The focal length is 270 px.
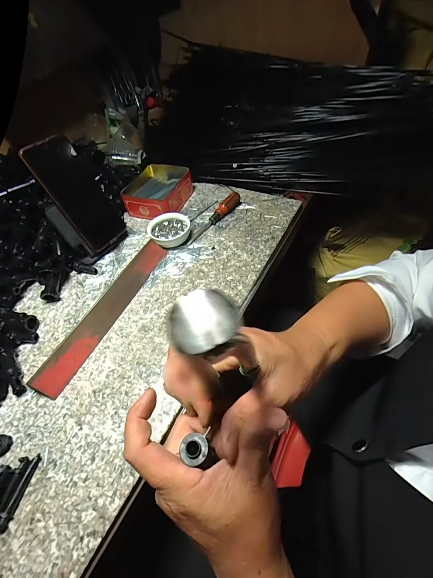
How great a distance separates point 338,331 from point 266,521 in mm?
151

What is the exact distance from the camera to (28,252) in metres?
0.46

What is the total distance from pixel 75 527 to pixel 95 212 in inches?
15.98

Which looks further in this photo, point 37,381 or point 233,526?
point 37,381

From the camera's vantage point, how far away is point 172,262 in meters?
0.45

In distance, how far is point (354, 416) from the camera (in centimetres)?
26.4

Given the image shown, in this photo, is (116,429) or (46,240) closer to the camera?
(116,429)

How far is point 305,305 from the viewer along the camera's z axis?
82.0cm

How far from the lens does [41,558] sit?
0.762 ft

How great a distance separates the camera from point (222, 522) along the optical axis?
0.16 m

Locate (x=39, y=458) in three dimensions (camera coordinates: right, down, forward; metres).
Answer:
(-0.181, 0.173, 0.280)

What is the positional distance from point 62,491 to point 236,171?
0.58 meters

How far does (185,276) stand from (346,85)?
1.473ft

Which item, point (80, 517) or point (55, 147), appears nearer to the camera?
point (80, 517)

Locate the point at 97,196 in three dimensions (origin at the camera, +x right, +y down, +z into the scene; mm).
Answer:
(-200, -155, 460)

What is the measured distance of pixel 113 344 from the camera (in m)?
0.36

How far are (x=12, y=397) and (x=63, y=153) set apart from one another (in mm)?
346

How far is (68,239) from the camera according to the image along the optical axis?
43.3 centimetres

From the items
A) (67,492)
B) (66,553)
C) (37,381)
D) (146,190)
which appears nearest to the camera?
(66,553)

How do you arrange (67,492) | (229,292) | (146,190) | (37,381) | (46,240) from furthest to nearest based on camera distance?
1. (146,190)
2. (46,240)
3. (229,292)
4. (37,381)
5. (67,492)

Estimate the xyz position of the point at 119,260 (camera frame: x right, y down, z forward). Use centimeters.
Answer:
(-16.7, -4.9, 46.8)

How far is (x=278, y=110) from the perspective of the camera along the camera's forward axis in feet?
1.90

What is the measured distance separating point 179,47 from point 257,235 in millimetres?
624
